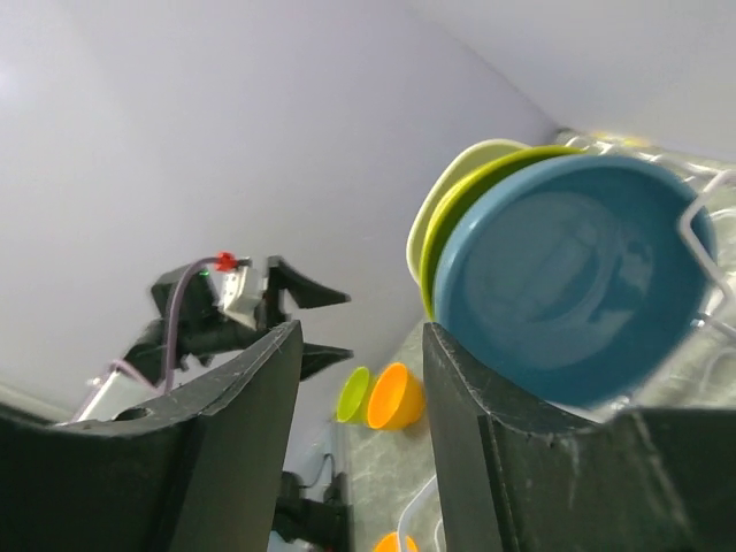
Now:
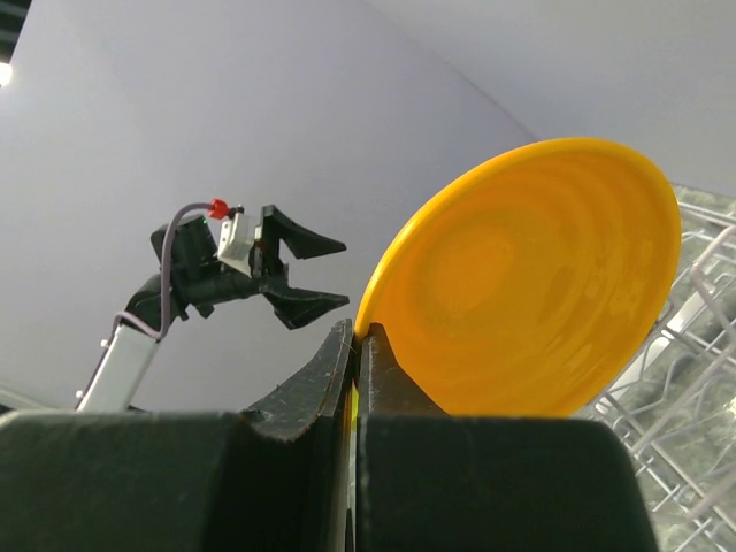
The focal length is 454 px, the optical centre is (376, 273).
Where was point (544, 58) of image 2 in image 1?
[558, 15]
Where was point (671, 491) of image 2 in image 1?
hidden
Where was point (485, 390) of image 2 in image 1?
hidden
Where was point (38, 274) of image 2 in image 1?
[25, 263]
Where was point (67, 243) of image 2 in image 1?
[53, 230]
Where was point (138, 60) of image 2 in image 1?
[119, 33]
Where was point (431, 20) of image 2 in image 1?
out of view
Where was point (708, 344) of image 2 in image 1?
out of view
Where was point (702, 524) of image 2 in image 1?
out of view
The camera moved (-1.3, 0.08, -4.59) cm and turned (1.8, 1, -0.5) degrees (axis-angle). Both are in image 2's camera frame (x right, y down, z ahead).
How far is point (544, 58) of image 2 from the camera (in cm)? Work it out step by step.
Match in image 1: (558, 15)
Lens distortion: small
Corrected for the turn = (558, 15) rotated by (-1.8, -1, 0.5) degrees = (548, 37)
Parallax in y = 37 − 58 = -21 px
Pixels from centre = 37 − 273 = -236 px
Depth = (focal length × move down − pixels from centre × move ahead) / parallax = (454 × 0.08 − (-236) × (-4.59)) / (-21) = (36.32 − 1083.24) / (-21) = -1046.92 / (-21) = 49.9 cm
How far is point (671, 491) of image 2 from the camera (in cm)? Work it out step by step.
Match in image 1: hidden, so can't triangulate
Estimated depth ≈ 36.8 cm
